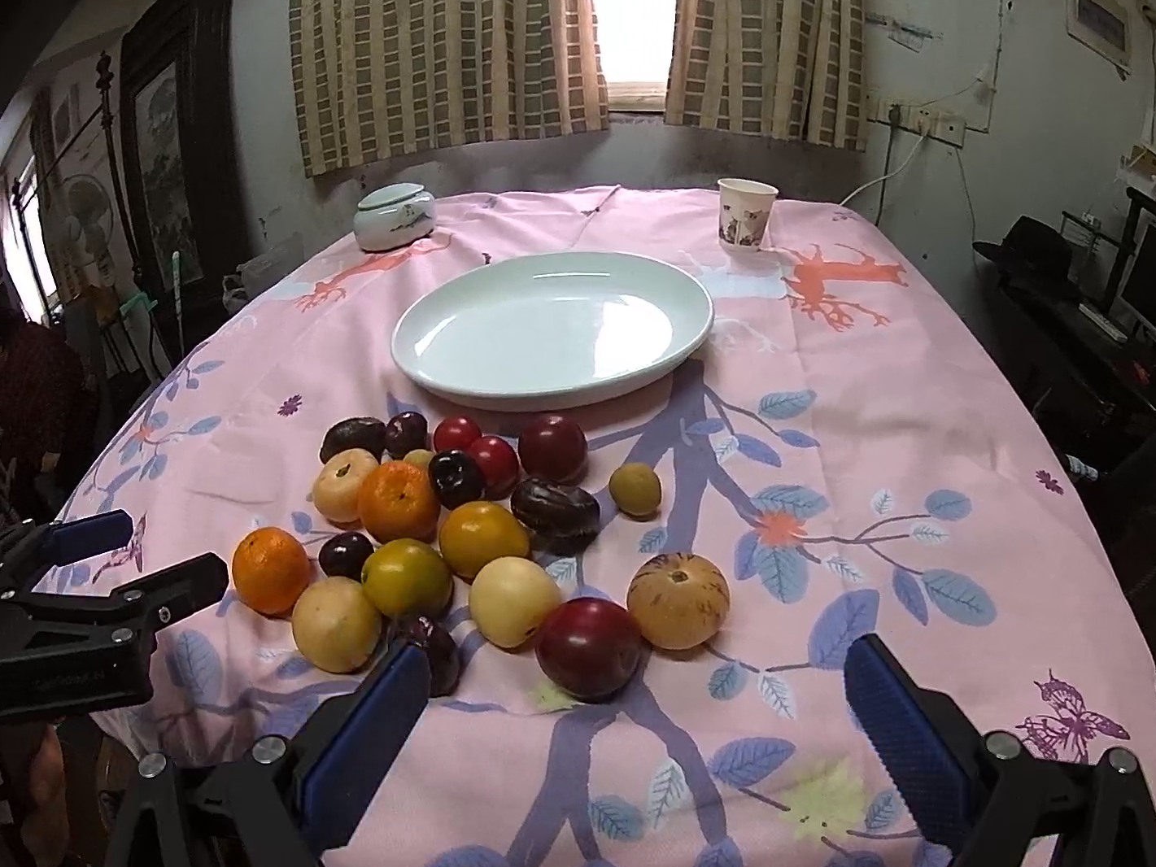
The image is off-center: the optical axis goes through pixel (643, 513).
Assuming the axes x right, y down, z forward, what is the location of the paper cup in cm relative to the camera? (12.3, -34.2, 49.1)
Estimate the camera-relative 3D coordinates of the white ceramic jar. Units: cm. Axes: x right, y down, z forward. (-36.0, -41.7, 58.4)
